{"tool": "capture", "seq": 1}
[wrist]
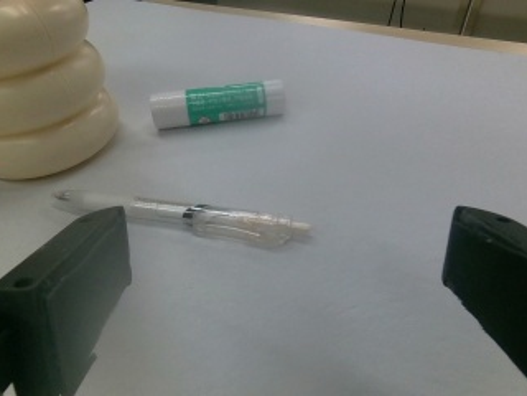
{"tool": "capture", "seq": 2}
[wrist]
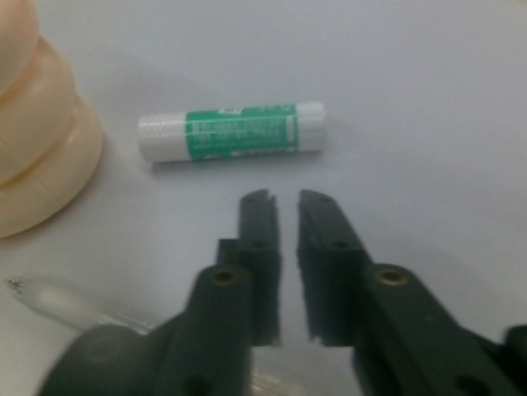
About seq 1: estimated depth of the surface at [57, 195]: 8.0 inches
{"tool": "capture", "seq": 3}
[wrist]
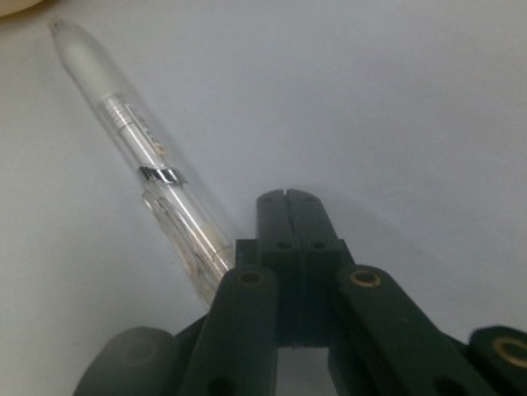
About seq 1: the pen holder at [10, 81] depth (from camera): 7.2 inches
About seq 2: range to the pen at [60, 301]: 6.1 inches
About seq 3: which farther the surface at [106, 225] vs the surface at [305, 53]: the surface at [305, 53]
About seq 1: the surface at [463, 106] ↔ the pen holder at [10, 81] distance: 11.6 inches
